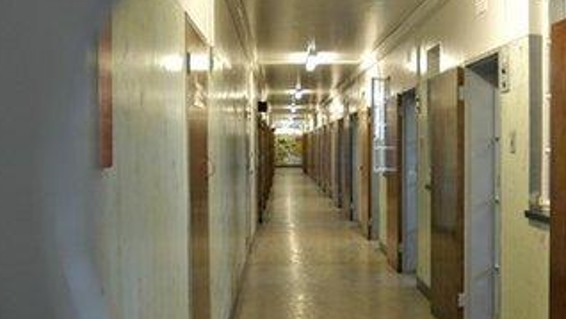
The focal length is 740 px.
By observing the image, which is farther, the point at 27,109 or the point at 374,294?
the point at 374,294

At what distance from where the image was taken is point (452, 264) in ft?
17.1

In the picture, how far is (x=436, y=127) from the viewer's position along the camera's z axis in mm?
5705

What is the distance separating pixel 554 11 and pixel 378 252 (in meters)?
5.66

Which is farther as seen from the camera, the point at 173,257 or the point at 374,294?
the point at 374,294

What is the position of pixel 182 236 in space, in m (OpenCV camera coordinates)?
(-0.43, 0.33, 3.16)

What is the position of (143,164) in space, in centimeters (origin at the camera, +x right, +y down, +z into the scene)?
(-43, 2, 232)

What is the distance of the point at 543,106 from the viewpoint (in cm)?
382

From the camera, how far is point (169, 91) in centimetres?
283

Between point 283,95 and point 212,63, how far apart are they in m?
14.2

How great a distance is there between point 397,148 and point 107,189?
605cm

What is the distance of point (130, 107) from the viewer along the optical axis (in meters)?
2.10

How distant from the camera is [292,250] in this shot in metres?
9.20

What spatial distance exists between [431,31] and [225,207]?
234 centimetres

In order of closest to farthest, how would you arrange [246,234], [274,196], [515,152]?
1. [515,152]
2. [246,234]
3. [274,196]

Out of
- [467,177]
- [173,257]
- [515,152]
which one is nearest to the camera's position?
[173,257]

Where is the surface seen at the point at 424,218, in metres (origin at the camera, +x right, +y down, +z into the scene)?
(1.33, 0.55, 6.83)

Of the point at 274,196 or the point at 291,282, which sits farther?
the point at 274,196

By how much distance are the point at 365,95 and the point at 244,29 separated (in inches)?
138

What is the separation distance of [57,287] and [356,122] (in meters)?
11.5

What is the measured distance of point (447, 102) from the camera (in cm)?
529

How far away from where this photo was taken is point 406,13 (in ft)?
22.4

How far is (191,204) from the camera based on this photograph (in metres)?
3.43
